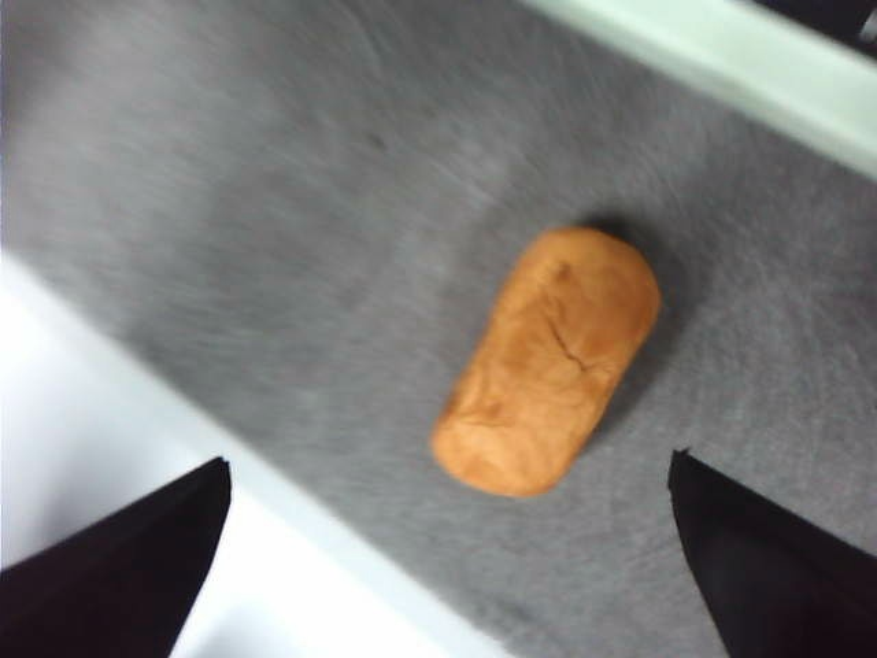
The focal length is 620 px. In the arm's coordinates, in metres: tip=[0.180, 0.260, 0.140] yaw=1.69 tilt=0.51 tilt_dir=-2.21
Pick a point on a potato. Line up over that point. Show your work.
Potato: pixel (548, 359)
Spot straight below the gripper: (533, 422)
Gap right in the picture: about 0.004 m
Gap up in the picture: about 0.019 m
Picture right, in the arm's axes = (cos(yaw), sin(yaw)) = (cos(1.69), sin(1.69)) = (-0.119, 0.993)
Picture up, in the arm's axes = (-sin(yaw), cos(yaw)) = (-0.993, -0.119)
Move = gap right * picture right + gap up * picture up = 0.004 * (-0.119, 0.993) + 0.019 * (-0.993, -0.119) = (-0.019, 0.002) m
Target = tip + move = (0.180, 0.260) + (-0.019, 0.002) = (0.161, 0.262) m
Length of the move = sqrt((-0.019)^2 + 0.002^2) = 0.019 m
Lined up before moving (within 0.02 m)? 0.019 < 0.02, so yes
